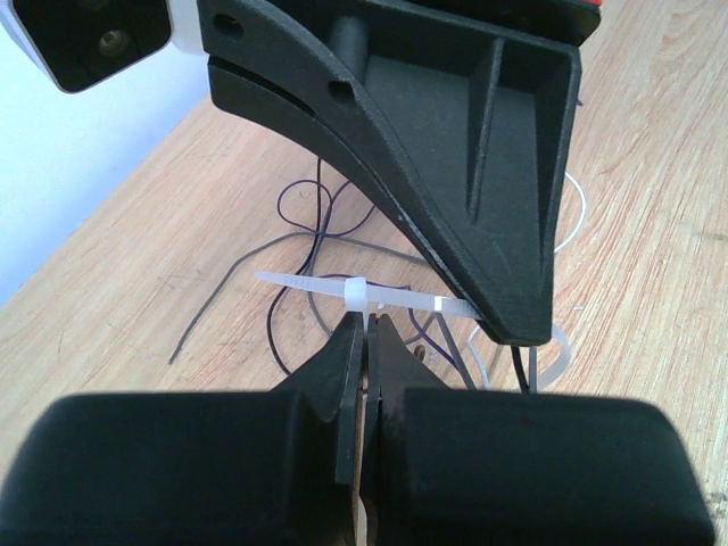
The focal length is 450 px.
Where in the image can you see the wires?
(321, 236)

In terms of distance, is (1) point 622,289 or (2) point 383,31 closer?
(2) point 383,31

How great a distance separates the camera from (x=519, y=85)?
13.0 centimetres

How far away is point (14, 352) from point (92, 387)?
0.495 ft

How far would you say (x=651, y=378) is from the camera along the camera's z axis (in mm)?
215

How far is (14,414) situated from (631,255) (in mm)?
502

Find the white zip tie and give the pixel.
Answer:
[358,294]

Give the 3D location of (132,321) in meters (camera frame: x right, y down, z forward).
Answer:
(-0.211, 0.043, 0.404)

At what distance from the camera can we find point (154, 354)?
1.197 ft

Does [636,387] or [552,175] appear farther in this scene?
[636,387]

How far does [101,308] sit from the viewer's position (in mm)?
434

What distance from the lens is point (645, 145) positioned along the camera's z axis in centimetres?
29.8

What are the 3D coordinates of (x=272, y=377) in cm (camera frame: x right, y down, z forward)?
(-6.3, 7.0, 30.4)

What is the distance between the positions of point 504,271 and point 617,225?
19.7 centimetres

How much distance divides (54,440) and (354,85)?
0.098 metres

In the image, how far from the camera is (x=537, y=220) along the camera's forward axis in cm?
12.2

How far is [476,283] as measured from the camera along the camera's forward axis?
0.115 m

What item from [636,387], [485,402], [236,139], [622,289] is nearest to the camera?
[485,402]

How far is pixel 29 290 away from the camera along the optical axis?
51.2cm
